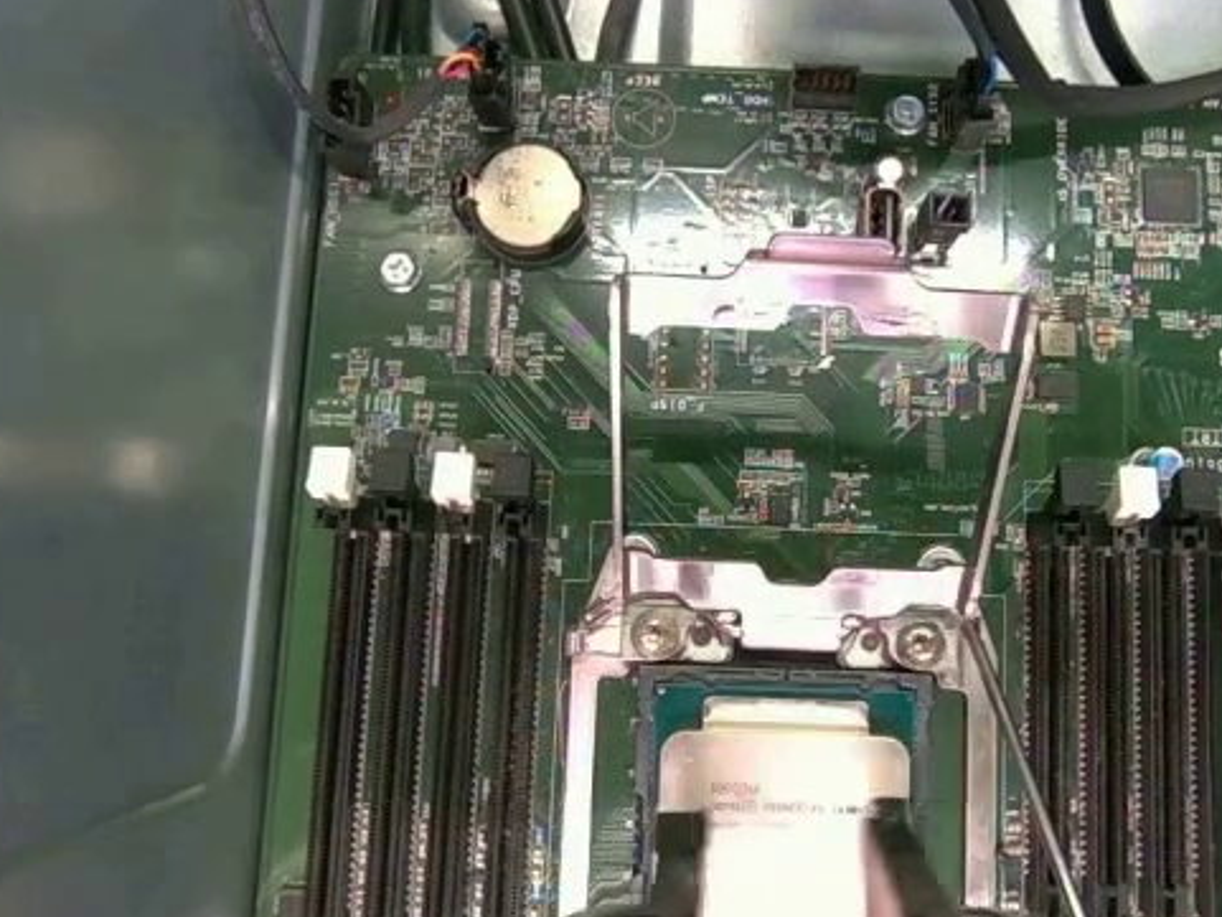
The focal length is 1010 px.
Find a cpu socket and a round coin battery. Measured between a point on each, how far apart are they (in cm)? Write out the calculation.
Cpu socket: at (646, 717), depth ≈ 17.4 cm
Round coin battery: at (522, 201), depth ≈ 18.5 cm
Gap across the image ≈ 9.5 cm
Depth gap = 18.5 - 17.4 = 1.1 cm
Distance = sqrt(gap across the image^2 + depth gap^2) = sqrt(9.5^2 + 1.1^2) = 9.6 cm
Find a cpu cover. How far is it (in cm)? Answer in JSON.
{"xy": [821, 278], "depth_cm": 18.8}
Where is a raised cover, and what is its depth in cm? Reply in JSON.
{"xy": [616, 412], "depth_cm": 18.4}
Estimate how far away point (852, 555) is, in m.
0.183
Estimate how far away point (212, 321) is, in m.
0.157
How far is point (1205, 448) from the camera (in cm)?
18.8
